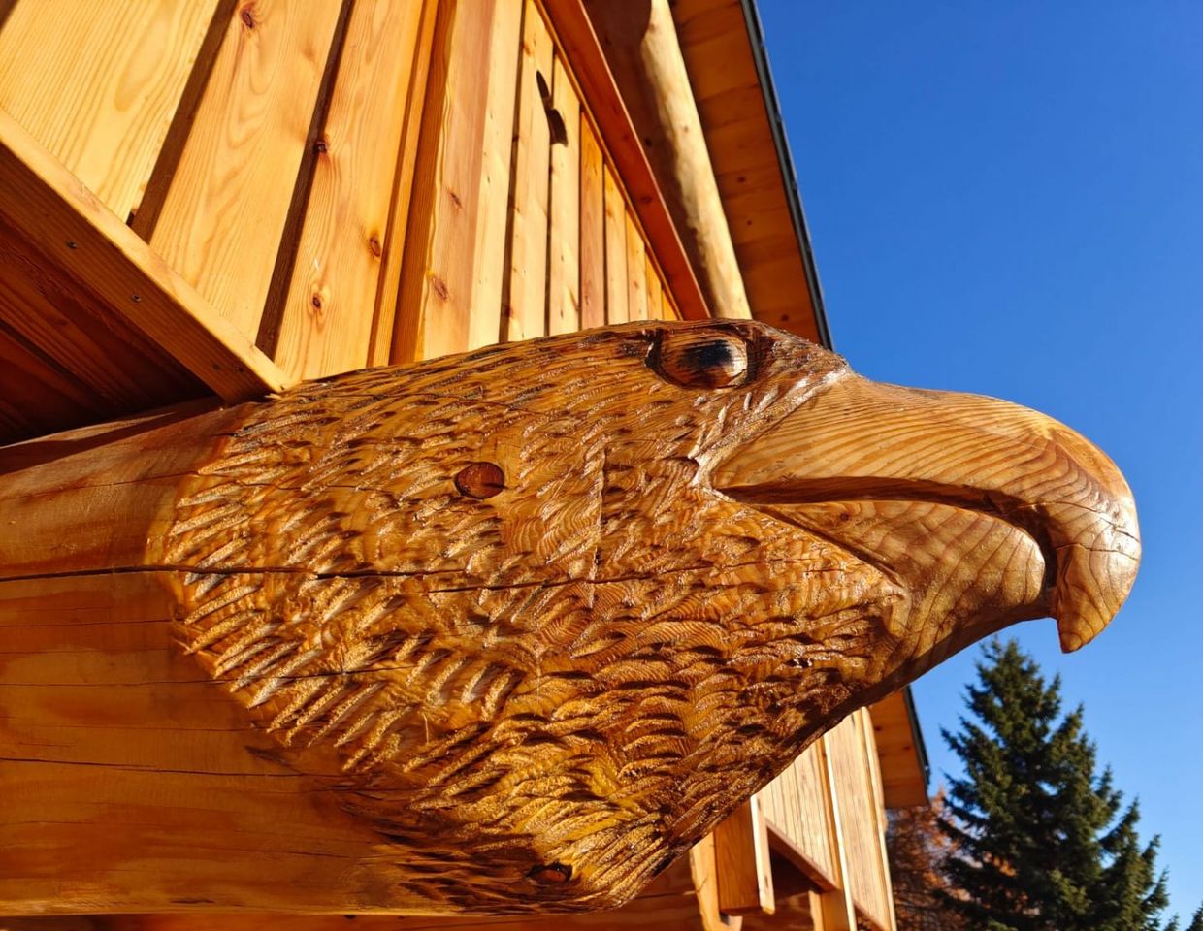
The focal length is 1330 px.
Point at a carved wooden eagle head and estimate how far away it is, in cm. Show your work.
Location: (617, 581)
Opposite edges: (191, 646), (1129, 501)
Apparent size = sqrt((1129 - 191)^2 + (646 - 501)^2) = 949 px
Physical size ≈ 68.3 cm
Depth = focal length * physical size / apparent size = 1330 * 68.3 / 949 = 95.7 cm
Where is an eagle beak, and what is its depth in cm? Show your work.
Location: (960, 475)
Opposite edges: (772, 425), (1137, 540)
Apparent size = sqrt((1137 - 772)^2 + (540 - 425)^2) = 383 px
Physical size ≈ 27.7 cm
Depth = focal length * physical size / apparent size = 1330 * 27.7 / 383 = 96.2 cm
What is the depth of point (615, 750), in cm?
94.5
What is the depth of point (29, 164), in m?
0.935
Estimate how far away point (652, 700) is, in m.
0.940
